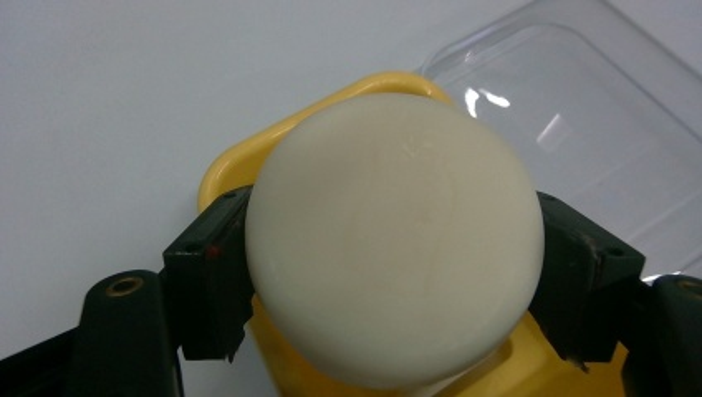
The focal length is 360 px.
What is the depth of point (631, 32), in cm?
17.3
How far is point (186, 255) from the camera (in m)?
0.066
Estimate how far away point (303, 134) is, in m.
0.083
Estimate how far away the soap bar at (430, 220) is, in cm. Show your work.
Real size: about 6.4 cm
Edges: (263, 304), (526, 173)
Size in the image = sqrt((526 - 263)^2 + (304 - 173)^2) = 294 px
Distance = focal length * real size / size in the image = 360 * 6.4 / 294 = 7.8 cm
